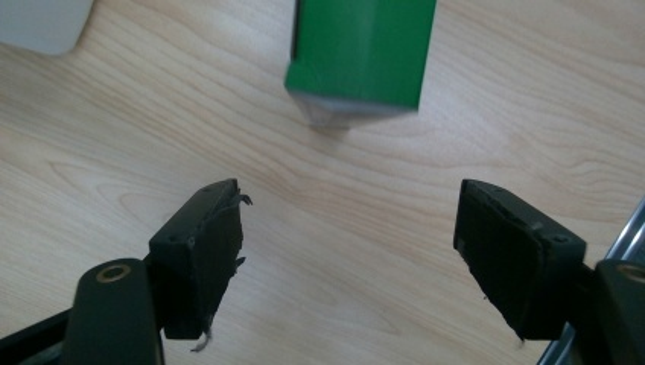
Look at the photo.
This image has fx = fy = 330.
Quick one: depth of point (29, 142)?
Maybe 20.0 cm.
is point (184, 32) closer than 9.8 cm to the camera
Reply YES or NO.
NO.
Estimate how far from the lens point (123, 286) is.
6.1 cm, roughly.
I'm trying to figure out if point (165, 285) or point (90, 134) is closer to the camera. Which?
Point (165, 285) is closer to the camera.
